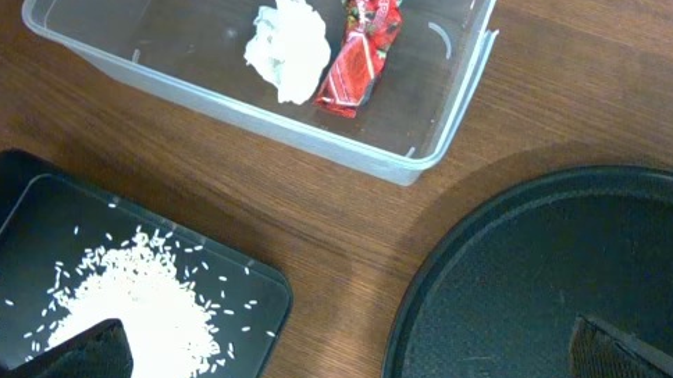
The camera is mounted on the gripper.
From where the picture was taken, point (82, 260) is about 373mm away.
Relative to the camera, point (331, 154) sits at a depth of 356mm.
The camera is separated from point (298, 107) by 395mm.
